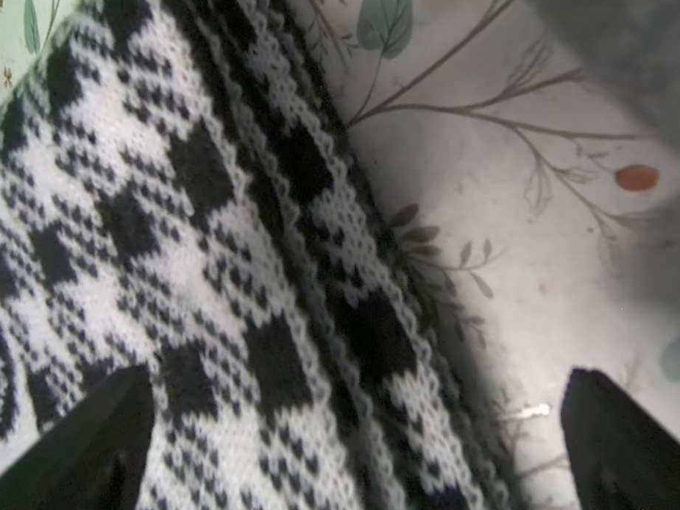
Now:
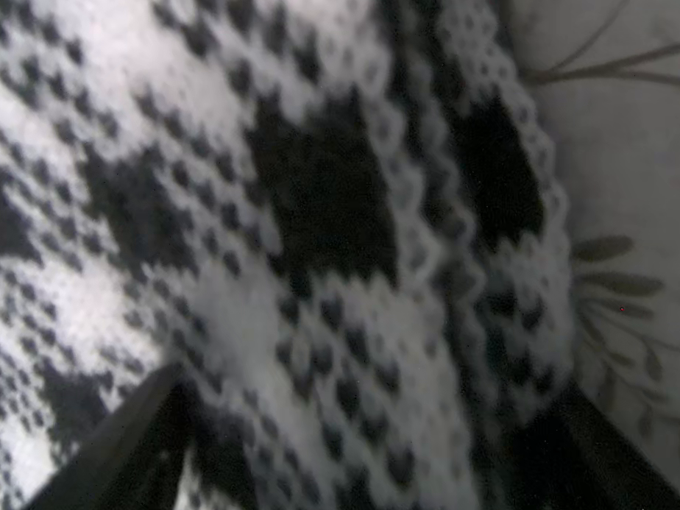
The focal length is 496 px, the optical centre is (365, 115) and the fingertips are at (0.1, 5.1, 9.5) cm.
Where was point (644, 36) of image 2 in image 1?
[390, 86]
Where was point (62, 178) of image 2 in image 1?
[87, 214]
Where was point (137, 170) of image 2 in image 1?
[124, 195]
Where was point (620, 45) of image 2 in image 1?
[382, 93]
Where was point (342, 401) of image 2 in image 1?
[233, 279]
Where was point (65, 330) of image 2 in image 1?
[90, 327]
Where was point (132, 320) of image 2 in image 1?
[122, 305]
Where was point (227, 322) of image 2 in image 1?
[177, 272]
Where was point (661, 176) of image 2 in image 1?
[419, 161]
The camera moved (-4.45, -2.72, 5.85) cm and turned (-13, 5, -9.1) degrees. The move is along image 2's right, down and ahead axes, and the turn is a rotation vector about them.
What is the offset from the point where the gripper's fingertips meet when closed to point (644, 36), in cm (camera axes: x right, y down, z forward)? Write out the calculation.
Match in image 1: (390, 86)
Lens distortion: small
Corrected for the turn = (390, 86) rotated by (13, -5, 9.1) degrees = (360, -29)
Disparity in x = 360 − 644 = -284 px
Pixels from centre = 360 − 365 = -5 px
Depth = (focal length × move right − pixels from centre × move ahead) / disparity = (496 × (-4.45) − (-5) × 5.85) / (-284) = (-2207.2 − (-29.25)) / (-284) = -2177.95 / (-284) = 7.7 cm
Right of the camera = (x − centre x) × depth / focal length = (644 − 365) × 7.7 / 496 = 4.3 cm
Down from the camera = (y − centre y) × depth / focal length = (36 − 115) × 7.7 / 496 = -1.2 cm
From the fingertips = (right, down, depth) − fingertips = (4.3, -1.2, 7.7) − (0.1, 5.1, 9.5) = (4.2, -6.3, -1.8) cm
Between the fingers? no
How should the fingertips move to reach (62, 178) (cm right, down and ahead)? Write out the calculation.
Match in image 1: (87, 214)
Lens distortion: small, but non-square pixels can throw off triangulation
Estimated depth ≈ 8.7 cm
Right of the camera = (x − centre x) × depth / focal length = (62 − 365) × 8.7 / 496 = -5.3 cm
Down from the camera = (y − centre y) × depth / focal length = (178 − 115) × 8.7 / 496 = 1.1 cm
From the fingertips = (right, down, depth) − fingertips = (-5.3, 1.1, 8.7) − (0.1, 5.1, 9.5) = (-5.4, -4.0, -0.8) cm
Between the fingers? no
